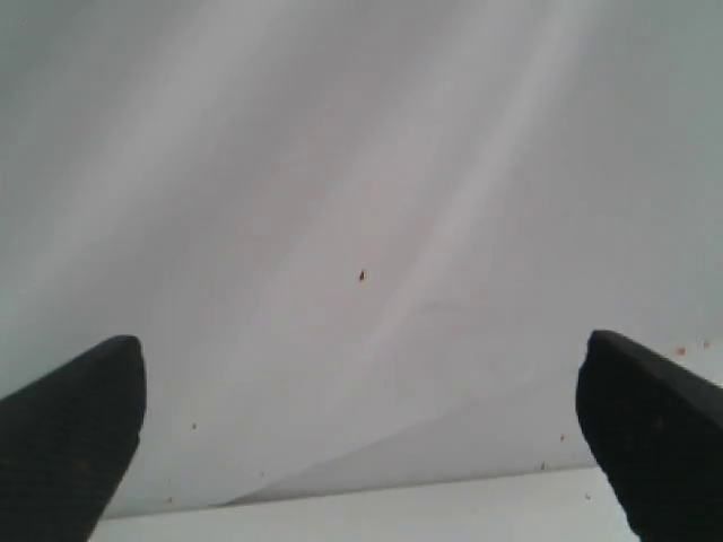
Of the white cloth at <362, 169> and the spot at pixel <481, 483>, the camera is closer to the white cloth at <362, 169>.
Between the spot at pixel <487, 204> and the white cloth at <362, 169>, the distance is 96mm.
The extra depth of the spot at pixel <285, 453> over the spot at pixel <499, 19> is 88mm.
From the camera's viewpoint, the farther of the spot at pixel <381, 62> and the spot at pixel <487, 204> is the spot at pixel <487, 204>.
